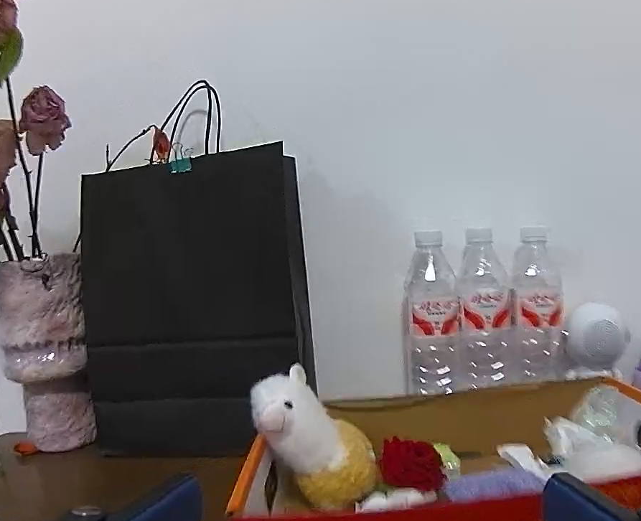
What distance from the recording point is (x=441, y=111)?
0.631 m

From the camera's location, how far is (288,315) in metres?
0.531

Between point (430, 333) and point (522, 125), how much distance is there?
28.7 centimetres

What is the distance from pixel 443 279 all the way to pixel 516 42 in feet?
1.076

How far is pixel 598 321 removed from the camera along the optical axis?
55.5 cm

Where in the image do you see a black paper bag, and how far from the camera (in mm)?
(192, 303), 547 mm

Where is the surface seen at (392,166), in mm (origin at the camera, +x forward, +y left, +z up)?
(637, -84, 114)

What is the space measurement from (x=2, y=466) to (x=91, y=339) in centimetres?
19.5

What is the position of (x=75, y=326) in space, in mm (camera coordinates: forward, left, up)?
(583, 291, -68)

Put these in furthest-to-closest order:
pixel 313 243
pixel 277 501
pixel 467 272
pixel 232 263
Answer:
1. pixel 313 243
2. pixel 467 272
3. pixel 232 263
4. pixel 277 501

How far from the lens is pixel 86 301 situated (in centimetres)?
56.2

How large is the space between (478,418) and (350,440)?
0.147m

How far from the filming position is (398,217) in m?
0.637

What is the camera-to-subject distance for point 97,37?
2.201ft

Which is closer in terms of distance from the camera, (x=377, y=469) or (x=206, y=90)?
(x=377, y=469)

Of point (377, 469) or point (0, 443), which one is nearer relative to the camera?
point (377, 469)

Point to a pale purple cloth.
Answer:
(491,483)

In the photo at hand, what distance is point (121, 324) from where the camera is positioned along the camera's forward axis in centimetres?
55.6

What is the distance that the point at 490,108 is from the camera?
0.626 metres
